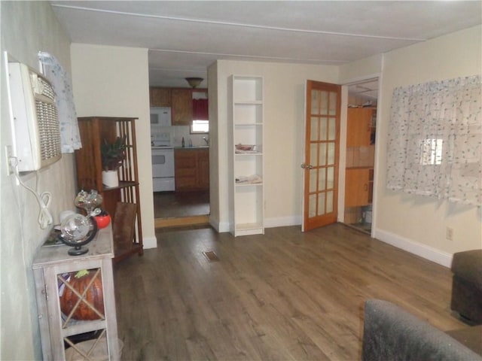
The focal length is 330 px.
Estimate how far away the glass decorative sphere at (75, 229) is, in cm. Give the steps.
Endpoints: (60, 227), (91, 227)
Real size ≈ 16.9 cm
Apparent size = 91 - 60 = 31 px
Distance from the camera = focal length × real size / apparent size = 330 × 16.9 / 31 = 179.9 cm
